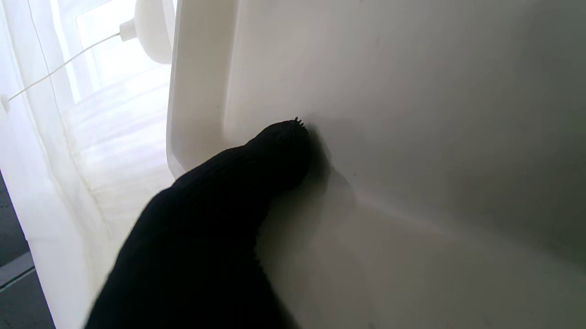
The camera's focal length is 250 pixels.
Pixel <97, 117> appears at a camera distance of 16.5 in.
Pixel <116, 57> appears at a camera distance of 15.4 in.
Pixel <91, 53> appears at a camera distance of 16.0 in.
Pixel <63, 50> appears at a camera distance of 16.8 in.
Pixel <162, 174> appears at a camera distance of 15.3 in.
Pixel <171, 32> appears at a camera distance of 14.4 in.
